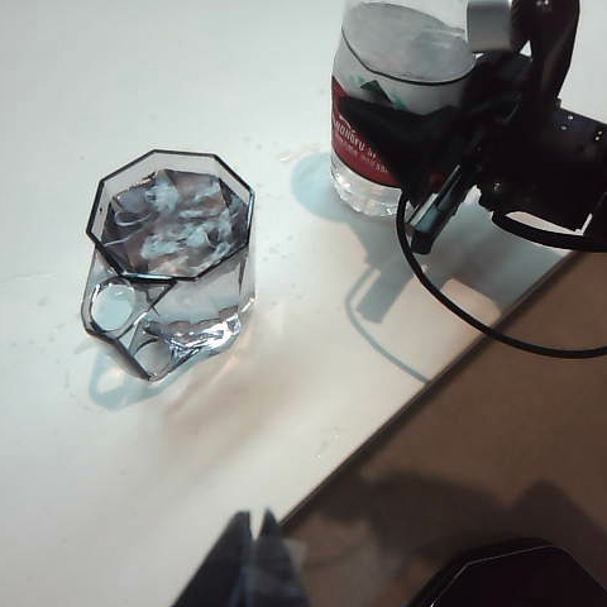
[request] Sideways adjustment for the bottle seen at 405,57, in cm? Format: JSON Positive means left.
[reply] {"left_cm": -5.5}
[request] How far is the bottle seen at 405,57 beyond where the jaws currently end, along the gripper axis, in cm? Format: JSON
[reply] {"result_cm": 25.6}
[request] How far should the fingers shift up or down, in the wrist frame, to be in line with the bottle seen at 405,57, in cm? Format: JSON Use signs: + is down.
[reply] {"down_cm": -4.7}
